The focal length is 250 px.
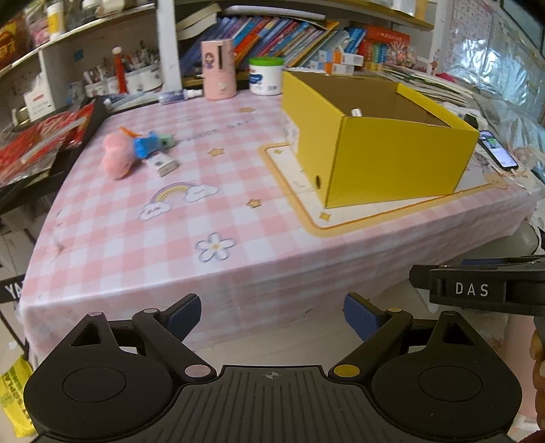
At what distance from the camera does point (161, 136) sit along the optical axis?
1.273ft

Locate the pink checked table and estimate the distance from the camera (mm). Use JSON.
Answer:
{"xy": [177, 232], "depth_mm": 270}

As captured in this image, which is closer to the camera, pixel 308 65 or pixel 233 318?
pixel 233 318

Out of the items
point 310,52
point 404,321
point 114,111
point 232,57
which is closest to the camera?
point 404,321

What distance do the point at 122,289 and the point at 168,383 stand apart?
0.208 m

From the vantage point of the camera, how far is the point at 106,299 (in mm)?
216

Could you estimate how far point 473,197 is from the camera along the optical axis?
34.7 cm

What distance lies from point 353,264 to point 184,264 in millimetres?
193

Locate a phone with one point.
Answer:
[496, 150]

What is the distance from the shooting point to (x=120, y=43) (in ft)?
1.955

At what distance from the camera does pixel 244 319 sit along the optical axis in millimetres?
311

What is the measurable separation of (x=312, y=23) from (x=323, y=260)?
79.0 cm

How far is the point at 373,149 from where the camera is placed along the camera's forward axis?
0.815 ft

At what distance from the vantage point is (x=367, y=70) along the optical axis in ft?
2.570

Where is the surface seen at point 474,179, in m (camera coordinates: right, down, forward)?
(0.406, -0.112, 0.389)

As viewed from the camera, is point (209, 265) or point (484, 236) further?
point (484, 236)

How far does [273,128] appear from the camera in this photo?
455 millimetres

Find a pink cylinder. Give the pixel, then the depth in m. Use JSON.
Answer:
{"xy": [218, 70], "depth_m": 0.521}

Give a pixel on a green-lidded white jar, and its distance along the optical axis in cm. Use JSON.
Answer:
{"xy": [266, 75], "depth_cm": 55.9}

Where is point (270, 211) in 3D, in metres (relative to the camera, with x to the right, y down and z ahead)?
(-0.003, -0.027, 0.297)

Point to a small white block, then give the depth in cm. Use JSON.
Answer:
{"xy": [164, 164], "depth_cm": 33.8}

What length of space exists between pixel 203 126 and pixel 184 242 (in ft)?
1.006

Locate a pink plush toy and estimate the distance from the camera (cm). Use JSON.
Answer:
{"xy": [118, 158], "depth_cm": 31.7}
